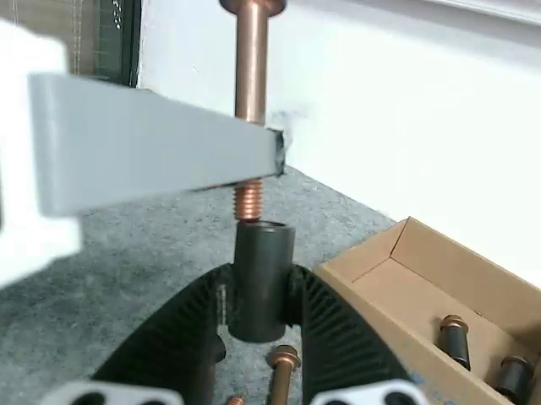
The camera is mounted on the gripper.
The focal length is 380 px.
The point at (x=443, y=293) to the point at (x=328, y=40), how far?
A) 18 inches
B) 13 inches
C) 9 inches
D) 26 inches
B
how far is it the point at (x=251, y=51) to the point at (x=208, y=335)
Roughly is fine.
3 inches.
The point at (x=467, y=134) and the point at (x=24, y=362): distance?
A) 17 inches
B) 9 inches
A
Estimate how far from the lens the point at (x=208, y=335) is.
A) 6 inches
B) 4 inches
C) 2 inches
B
Let me know how far beyond the point at (x=251, y=51) the point at (x=24, y=362) sits along the viewing direction. Roughly is fine.
4 inches.
What's the distance to the point at (x=443, y=293) from the camera position?
A) 14 inches
B) 7 inches
A
